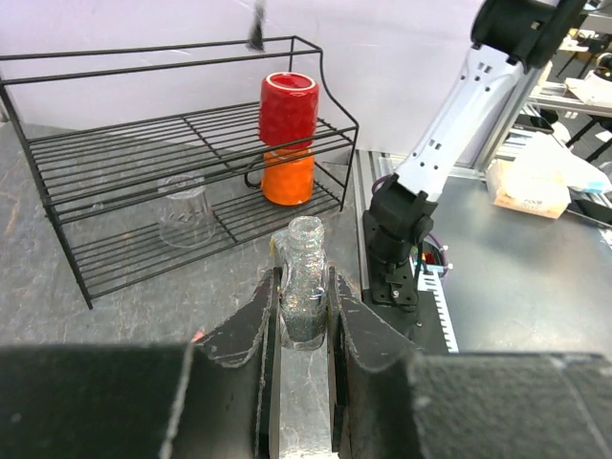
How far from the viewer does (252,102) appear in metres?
0.750

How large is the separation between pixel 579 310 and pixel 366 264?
349 mm

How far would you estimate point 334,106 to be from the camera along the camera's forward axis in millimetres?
755

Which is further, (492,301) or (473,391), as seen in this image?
(492,301)

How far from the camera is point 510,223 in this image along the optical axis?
0.726 meters

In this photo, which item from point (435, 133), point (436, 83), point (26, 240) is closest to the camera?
point (435, 133)

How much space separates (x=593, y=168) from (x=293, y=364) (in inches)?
31.83

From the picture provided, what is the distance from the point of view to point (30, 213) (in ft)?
1.914

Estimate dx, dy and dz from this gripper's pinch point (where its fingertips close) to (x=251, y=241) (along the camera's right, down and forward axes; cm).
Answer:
(-9.6, -0.1, 45.7)

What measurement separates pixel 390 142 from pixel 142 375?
0.829 metres

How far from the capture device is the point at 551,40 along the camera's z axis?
0.397 meters

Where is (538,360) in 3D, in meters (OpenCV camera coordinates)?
(0.021, 0.012, 0.035)

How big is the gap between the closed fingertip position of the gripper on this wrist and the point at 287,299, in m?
0.026

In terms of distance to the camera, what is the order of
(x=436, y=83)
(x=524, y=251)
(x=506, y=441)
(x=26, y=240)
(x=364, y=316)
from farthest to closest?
(x=436, y=83)
(x=524, y=251)
(x=26, y=240)
(x=364, y=316)
(x=506, y=441)

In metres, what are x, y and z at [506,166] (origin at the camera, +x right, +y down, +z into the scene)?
(0.393, -0.129, 0.751)

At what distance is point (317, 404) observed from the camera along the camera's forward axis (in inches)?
17.36

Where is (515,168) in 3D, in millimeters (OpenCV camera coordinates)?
(405, -123, 737)

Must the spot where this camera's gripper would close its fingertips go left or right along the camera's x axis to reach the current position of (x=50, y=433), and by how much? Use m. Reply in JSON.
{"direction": "left", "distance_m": 0.019}

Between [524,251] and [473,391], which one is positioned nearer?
[473,391]

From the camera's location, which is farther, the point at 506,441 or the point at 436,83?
the point at 436,83

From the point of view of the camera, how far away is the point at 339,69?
707 millimetres

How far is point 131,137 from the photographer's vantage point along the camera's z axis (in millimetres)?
762

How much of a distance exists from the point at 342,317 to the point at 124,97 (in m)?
0.808

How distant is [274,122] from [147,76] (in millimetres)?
360

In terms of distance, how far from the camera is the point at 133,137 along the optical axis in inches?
30.04

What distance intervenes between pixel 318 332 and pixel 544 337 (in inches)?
21.98

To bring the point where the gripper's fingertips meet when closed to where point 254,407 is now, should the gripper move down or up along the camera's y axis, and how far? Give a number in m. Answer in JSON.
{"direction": "down", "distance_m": 0.018}
